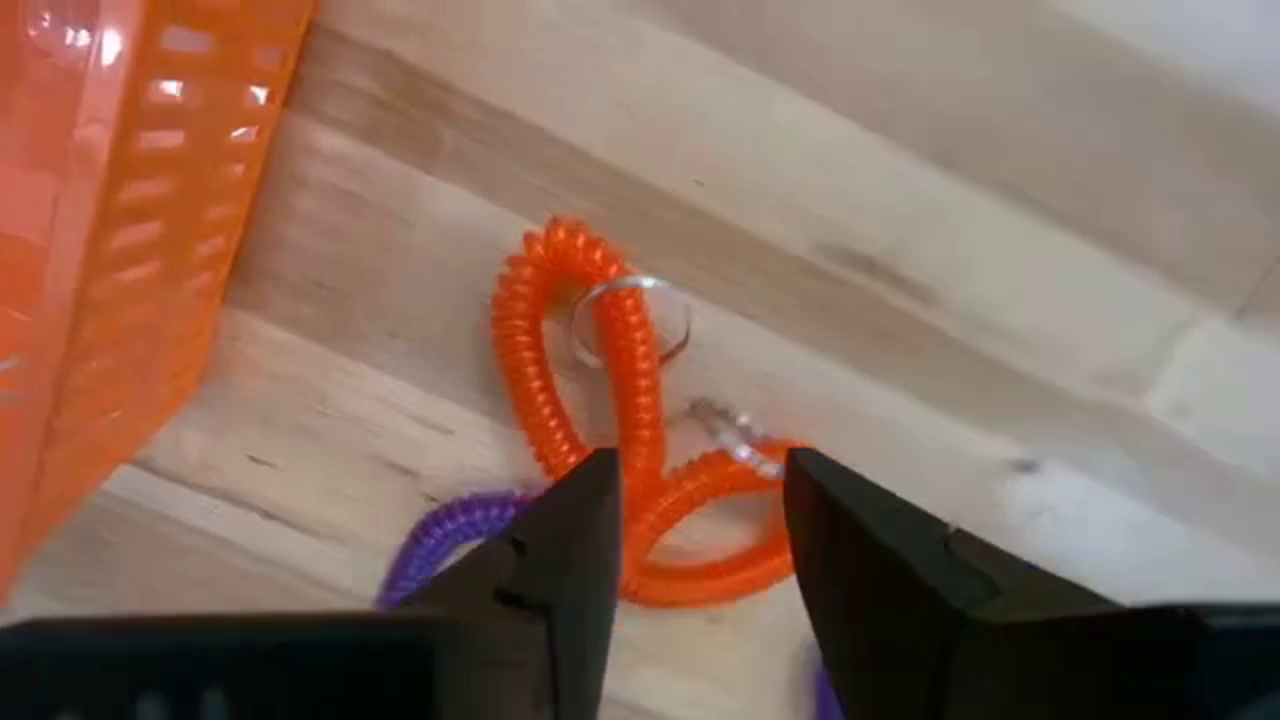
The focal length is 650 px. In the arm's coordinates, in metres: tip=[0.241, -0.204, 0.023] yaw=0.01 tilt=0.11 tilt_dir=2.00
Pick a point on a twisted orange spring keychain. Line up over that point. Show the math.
Twisted orange spring keychain: at (637, 433)
Going straight down, the gripper lands at: (706, 406)
Gap right in the image ~ -0.015 m
Gap up in the image ~ -0.003 m
Image right, in the arm's axes = (cos(yaw), sin(yaw)) = (cos(0.01), sin(0.01)) = (1.000, 0.010)
Image up, in the arm's axes = (-sin(yaw), cos(yaw)) = (-0.010, 1.000)
Move = gap right * image right + gap up * image up = -0.015 * (1.000, 0.010) + (-0.003) * (-0.010, 1.000) = (-0.015, -0.003) m
Goal = tip + move = (0.241, -0.204) + (-0.015, -0.003) = (0.226, -0.207) m
Distance to move = sqrt((-0.015)**2 + (-0.003)**2) = 0.015 m
Lined up before the move (within 0.02 m)? 0.015 < 0.02, so yes
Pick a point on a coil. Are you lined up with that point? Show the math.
Coil: at (647, 471)
Going straight down, the gripper lands at: (706, 406)
Gap right in the image ~ -0.013 m
Gap up in the image ~ -0.012 m
Image right, in the arm's axes = (cos(yaw), sin(yaw)) = (cos(0.01), sin(0.01)) = (1.000, 0.010)
Image up, in the arm's axes = (-sin(yaw), cos(yaw)) = (-0.010, 1.000)
Move = gap right * image right + gap up * image up = -0.013 * (1.000, 0.010) + (-0.012) * (-0.010, 1.000) = (-0.013, -0.012) m
Goal = tip + move = (0.241, -0.204) + (-0.013, -0.012) = (0.228, -0.216) m
Distance to move = sqrt((-0.013)**2 + (-0.012)**2) = 0.018 m
Lined up (within 0.02 m)? 0.018 < 0.02, so yes
